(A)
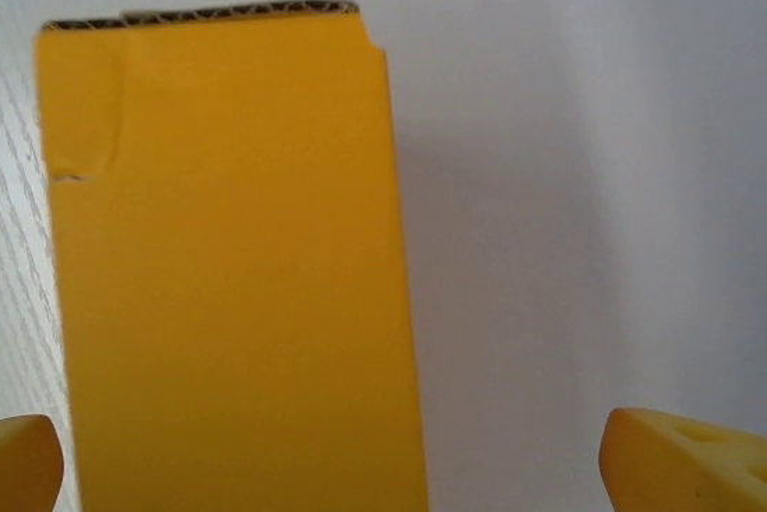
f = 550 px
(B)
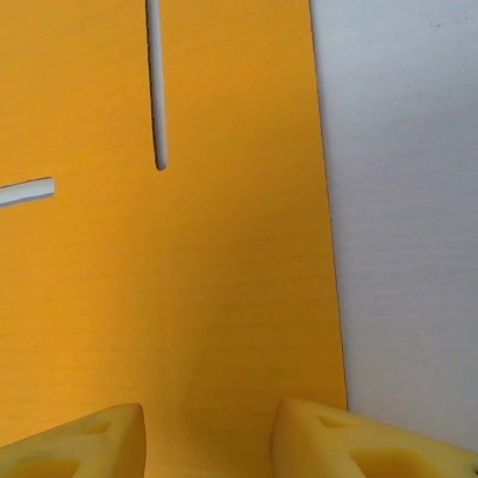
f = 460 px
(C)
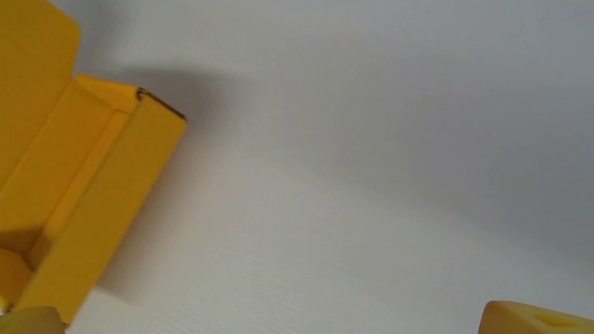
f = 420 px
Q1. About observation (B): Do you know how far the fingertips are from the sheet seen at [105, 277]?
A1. Approximately 4.5 cm

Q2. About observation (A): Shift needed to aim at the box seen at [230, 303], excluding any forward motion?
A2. Left: 1.2 cm / up: 3.8 cm

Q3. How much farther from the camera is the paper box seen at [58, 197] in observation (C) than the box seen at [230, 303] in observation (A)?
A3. 27.2 cm

